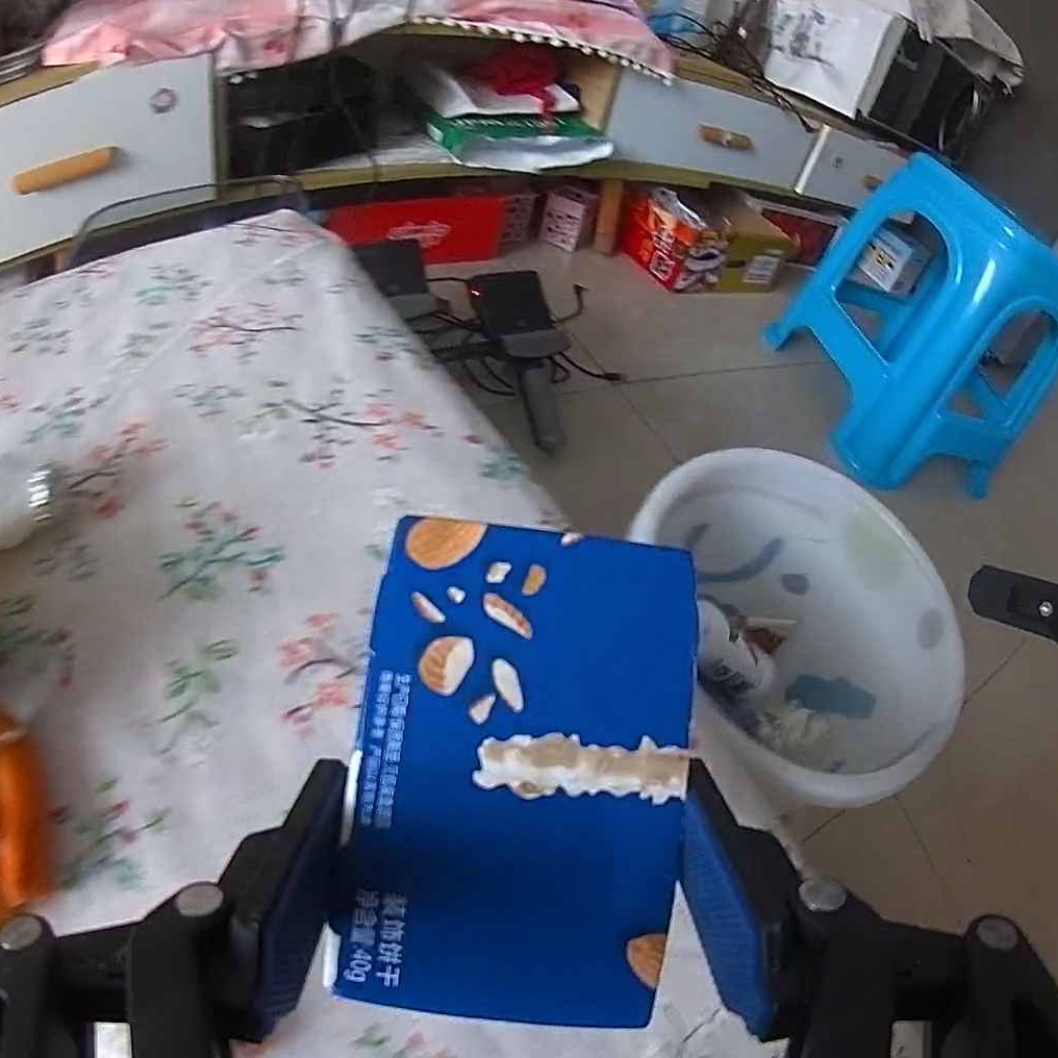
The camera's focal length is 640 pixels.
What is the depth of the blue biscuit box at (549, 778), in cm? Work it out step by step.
Physical size ≈ 5.5 cm
Edge pixels: (357, 752), (683, 797)
Size in pixels = √((683 − 357)² + (797 − 752)²) = 329 px
Depth = focal length × physical size ÷ size in pixels = 640 × 5.5 ÷ 329 = 10.7 cm
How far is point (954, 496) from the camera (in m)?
0.87
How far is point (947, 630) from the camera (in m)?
0.28
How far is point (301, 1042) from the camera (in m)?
0.14
